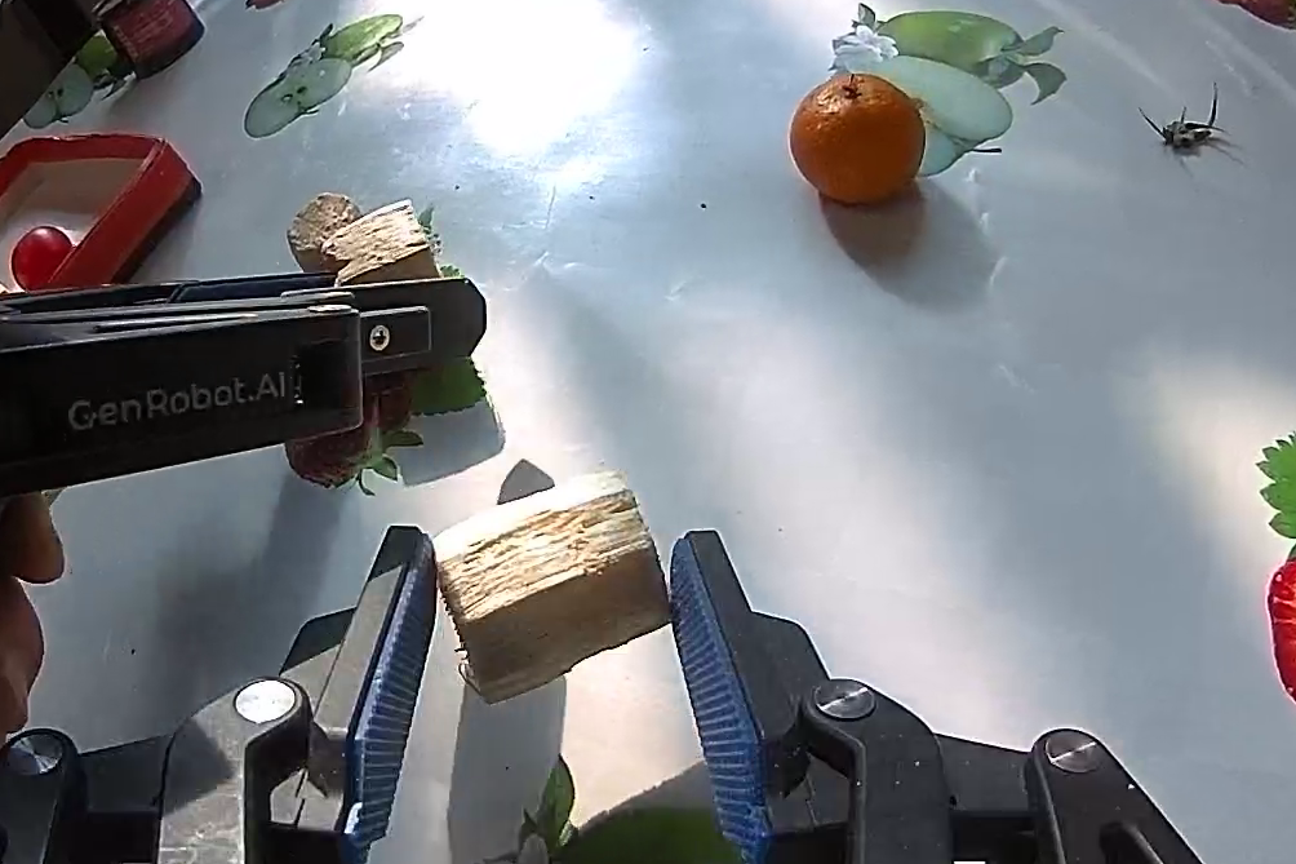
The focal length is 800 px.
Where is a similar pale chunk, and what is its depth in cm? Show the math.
Position in the image: (551, 577)
Opposite edges: (455, 621), (652, 543)
Apparent size = sqrt((652 - 455)^2 + (621 - 543)^2) = 212 px
True size: about 3.2 cm
Depth = focal length * true size / apparent size = 800 * 3.2 / 212 = 12.1 cm
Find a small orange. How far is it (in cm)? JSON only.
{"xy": [860, 134], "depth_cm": 18.2}
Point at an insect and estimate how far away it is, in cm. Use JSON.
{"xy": [1183, 134], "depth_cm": 17.3}
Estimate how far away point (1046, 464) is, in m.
0.141
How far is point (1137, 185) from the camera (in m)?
0.171
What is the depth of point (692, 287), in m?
0.201
